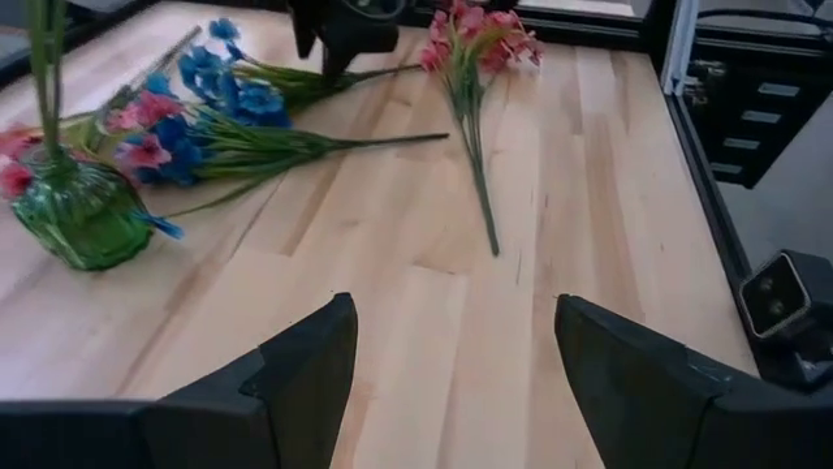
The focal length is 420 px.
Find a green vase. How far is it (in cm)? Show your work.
Pixel: (80, 203)
Edges: (42, 244), (115, 171)
Span in the image = √((115 - 42)² + (244 - 171)²) = 103 px
Actual span ≈ 6.9 cm
Distance from the camera = focal length · actual span / span in the image = 420 · 6.9 / 103 = 28.1 cm
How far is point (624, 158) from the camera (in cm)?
40.4
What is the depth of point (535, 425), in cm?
23.6
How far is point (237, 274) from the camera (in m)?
0.300
